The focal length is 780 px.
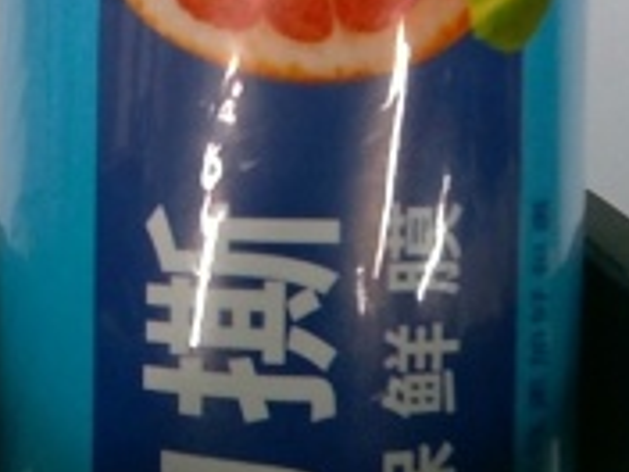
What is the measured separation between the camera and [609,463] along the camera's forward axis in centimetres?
7.5

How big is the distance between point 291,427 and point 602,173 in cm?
12.7

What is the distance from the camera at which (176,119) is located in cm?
5.4

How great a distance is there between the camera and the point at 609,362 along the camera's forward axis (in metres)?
0.077

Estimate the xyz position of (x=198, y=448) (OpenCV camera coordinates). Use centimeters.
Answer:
(-0.9, 1.5, 5.7)

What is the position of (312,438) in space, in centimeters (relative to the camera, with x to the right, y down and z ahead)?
(0.0, 1.4, 5.7)

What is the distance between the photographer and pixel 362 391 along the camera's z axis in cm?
5.8

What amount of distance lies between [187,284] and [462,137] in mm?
22

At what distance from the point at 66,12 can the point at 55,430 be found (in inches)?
1.30

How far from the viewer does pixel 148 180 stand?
5.5 centimetres

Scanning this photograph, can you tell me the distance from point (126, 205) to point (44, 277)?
11 mm

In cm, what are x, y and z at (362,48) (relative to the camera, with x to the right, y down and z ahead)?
(0.3, -1.3, 5.4)

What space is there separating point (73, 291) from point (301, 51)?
2.5cm

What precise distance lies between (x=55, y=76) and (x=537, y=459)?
0.048m

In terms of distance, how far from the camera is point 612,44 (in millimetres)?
167

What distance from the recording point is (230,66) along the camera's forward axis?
5.3 centimetres

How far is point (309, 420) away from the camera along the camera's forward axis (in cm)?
5.7

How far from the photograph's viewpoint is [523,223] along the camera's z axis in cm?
6.2
